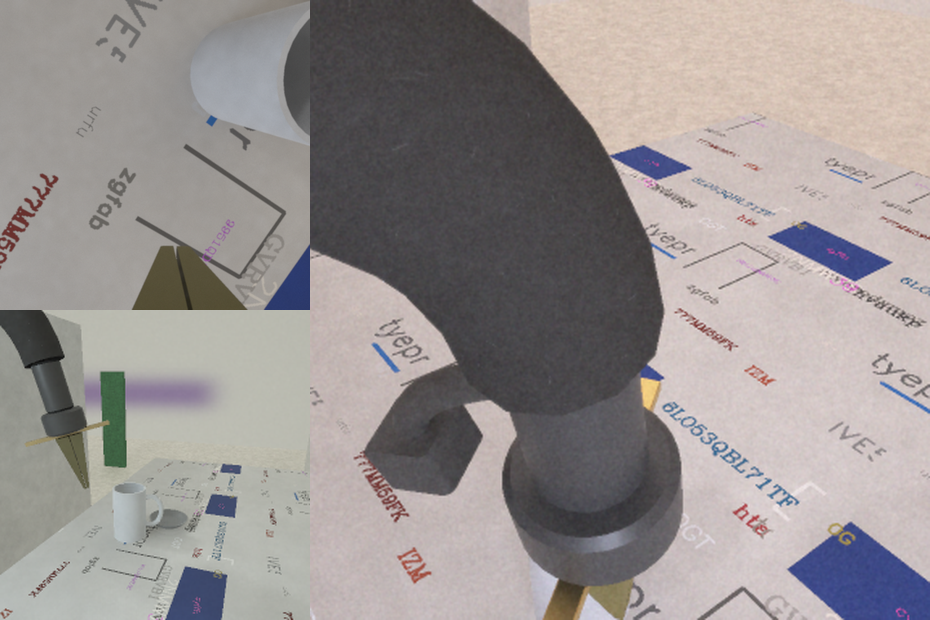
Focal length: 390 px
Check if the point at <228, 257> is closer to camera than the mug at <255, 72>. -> No
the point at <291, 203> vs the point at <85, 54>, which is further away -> The point at <291, 203>
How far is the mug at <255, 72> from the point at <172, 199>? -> 12.6 cm
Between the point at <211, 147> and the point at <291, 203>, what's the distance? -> 8.3 cm
